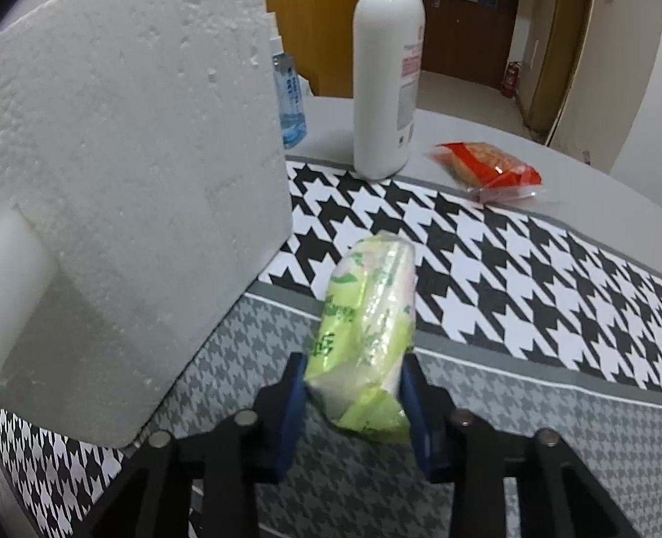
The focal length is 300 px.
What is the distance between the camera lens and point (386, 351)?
10.4cm

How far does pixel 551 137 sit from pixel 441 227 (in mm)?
1971

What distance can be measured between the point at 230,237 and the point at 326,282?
0.060 meters

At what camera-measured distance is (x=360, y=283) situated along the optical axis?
4.83 inches

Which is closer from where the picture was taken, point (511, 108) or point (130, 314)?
point (130, 314)

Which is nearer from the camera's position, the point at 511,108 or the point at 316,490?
the point at 316,490

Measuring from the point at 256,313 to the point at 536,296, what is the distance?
163mm

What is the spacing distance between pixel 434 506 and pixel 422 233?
0.506 ft

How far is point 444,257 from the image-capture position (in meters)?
0.169

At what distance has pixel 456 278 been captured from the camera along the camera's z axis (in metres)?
0.160

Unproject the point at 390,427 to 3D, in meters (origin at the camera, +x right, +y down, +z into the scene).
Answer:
(0.020, 0.055, 0.091)

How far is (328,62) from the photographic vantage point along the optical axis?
1.164 metres

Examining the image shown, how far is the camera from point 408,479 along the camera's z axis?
0.099 meters

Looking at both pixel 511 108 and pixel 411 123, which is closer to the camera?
pixel 411 123

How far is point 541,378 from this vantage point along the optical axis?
0.386 feet

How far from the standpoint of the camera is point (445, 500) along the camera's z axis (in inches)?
3.56

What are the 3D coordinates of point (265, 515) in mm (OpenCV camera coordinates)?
(-30, 103, 92)

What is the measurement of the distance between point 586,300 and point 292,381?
0.186 meters

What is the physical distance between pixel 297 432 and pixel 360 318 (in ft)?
0.159

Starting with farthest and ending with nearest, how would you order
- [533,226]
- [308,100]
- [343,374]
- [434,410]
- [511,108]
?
[511,108] → [308,100] → [533,226] → [343,374] → [434,410]

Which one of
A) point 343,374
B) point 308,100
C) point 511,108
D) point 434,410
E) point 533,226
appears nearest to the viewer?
point 434,410

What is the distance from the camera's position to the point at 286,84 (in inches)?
8.75

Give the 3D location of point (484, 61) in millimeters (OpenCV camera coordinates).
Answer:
(1679, -2405, 2451)
